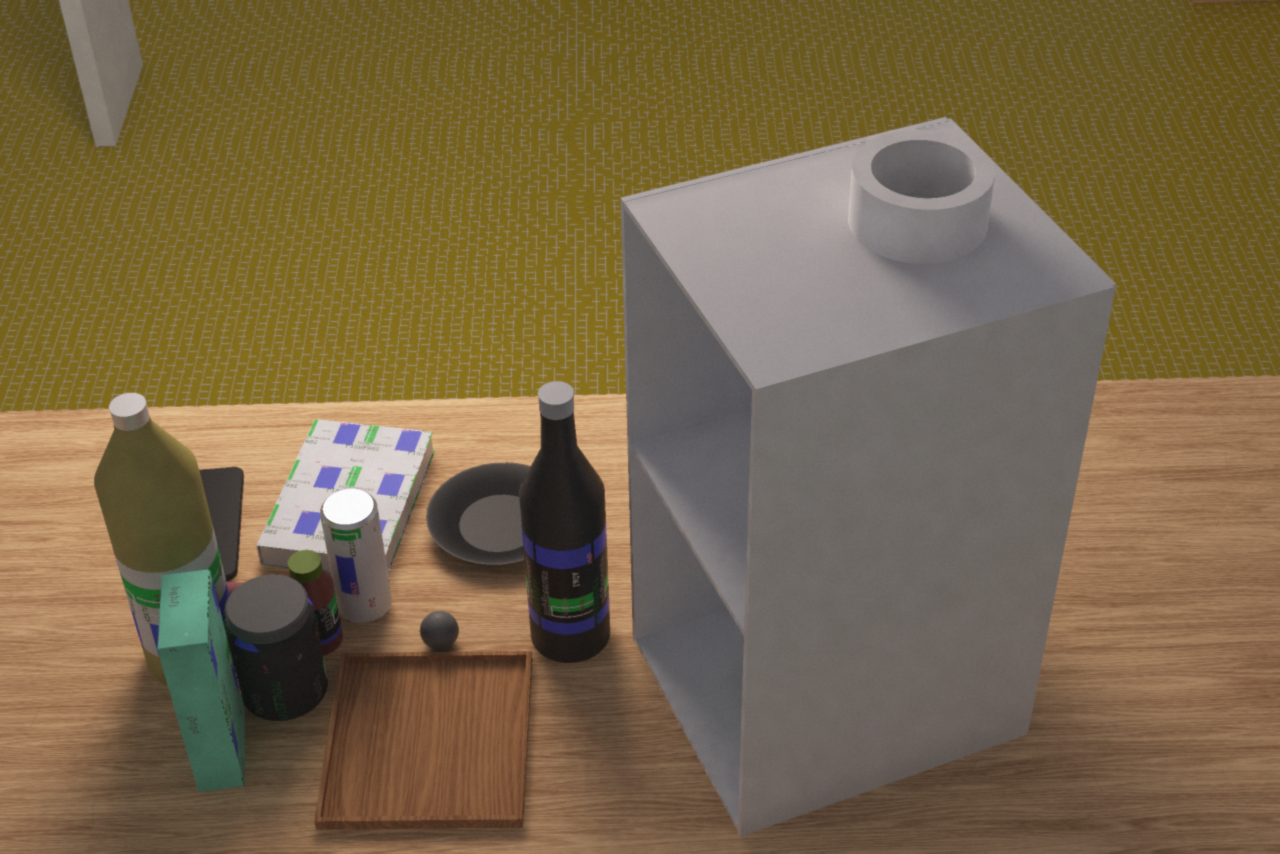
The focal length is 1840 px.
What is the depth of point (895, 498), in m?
1.368
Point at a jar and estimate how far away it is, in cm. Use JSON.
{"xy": [275, 647], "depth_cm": 160.7}
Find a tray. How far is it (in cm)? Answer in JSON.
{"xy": [427, 741], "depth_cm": 165.2}
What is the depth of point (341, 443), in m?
1.915
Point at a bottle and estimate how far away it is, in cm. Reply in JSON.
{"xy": [564, 538], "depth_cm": 161.2}
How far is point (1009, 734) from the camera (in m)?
1.640
